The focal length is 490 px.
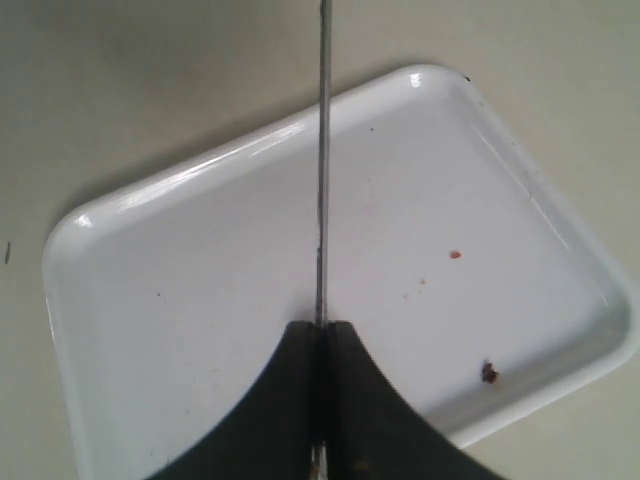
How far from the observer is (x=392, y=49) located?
1.058 feet

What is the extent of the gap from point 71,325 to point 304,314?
4.79 inches

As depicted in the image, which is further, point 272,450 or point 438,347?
point 438,347

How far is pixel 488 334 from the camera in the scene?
0.753ft

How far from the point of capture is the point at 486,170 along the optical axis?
10.56 inches

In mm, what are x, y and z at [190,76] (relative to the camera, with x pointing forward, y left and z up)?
(333, 86, 97)

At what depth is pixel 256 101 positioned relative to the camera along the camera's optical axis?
0.32 m

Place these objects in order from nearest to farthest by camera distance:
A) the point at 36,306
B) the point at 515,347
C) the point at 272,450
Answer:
the point at 272,450 → the point at 515,347 → the point at 36,306

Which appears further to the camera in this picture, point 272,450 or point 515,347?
point 515,347

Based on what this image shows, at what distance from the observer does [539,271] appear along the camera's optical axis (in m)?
0.24

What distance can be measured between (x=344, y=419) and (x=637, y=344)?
19.3 centimetres

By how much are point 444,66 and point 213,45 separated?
0.16 m

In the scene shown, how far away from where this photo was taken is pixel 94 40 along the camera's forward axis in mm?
361

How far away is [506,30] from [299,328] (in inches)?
11.18

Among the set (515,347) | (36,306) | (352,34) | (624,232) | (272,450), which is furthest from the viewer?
(352,34)

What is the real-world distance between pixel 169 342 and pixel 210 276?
38 millimetres

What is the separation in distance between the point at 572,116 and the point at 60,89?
12.96 inches

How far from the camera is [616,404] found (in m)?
0.21

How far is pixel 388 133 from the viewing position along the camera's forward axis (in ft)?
0.94

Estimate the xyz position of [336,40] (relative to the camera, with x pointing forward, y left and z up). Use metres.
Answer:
(0.332, -0.012, 0.121)

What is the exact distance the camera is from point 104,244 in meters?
0.28

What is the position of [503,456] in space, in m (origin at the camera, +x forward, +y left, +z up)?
(0.210, -0.078, -0.100)

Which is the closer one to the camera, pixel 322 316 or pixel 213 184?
pixel 322 316
